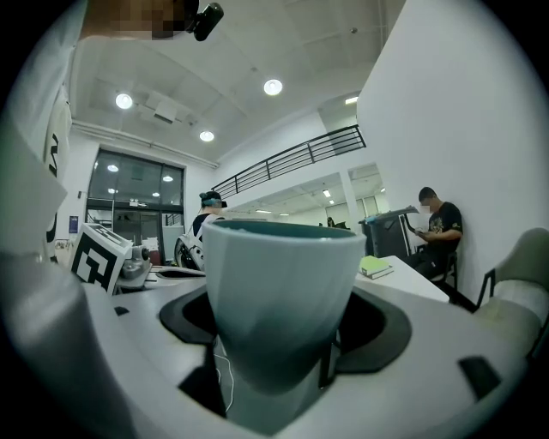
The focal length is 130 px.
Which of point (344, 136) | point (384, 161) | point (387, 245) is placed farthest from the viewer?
point (344, 136)

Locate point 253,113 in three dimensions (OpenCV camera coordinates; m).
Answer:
(-0.906, -3.830, 4.002)

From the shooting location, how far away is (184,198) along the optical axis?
464.0 cm

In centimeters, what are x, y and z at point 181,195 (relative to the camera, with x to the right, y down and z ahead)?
(-413.7, -91.9, 478.3)

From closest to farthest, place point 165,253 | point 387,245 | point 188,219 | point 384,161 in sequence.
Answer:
point 387,245 < point 384,161 < point 165,253 < point 188,219

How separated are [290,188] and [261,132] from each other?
2.629 meters

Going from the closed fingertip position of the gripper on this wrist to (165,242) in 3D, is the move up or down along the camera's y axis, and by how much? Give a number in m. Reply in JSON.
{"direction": "down", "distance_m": 0.871}

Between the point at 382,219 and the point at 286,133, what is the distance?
162.06 inches

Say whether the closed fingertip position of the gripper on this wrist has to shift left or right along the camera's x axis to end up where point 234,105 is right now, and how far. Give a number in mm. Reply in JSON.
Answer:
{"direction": "left", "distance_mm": 1476}

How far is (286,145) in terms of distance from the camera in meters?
4.027

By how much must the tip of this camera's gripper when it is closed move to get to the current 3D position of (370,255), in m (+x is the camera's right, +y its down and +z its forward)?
(1.745, 0.661, 1.999)

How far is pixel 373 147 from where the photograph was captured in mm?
2381

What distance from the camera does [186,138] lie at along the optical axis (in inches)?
170.54

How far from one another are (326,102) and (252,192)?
3.968 m

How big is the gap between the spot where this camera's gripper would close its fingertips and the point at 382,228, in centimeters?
181.1

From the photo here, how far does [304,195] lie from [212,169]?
15.460ft

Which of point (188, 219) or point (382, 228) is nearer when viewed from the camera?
point (382, 228)

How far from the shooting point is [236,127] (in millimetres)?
4556

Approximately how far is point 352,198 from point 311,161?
1576 mm

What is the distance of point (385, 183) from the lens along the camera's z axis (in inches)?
91.47

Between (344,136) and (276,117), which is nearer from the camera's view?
(344,136)

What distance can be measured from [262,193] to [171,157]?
4.260 m

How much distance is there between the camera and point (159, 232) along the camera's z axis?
374.8 centimetres

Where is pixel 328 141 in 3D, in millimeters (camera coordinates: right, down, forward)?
(1484, -2204, 3341)

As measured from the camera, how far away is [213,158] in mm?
5637

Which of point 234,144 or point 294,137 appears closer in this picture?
point 294,137

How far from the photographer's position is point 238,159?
5.108 m
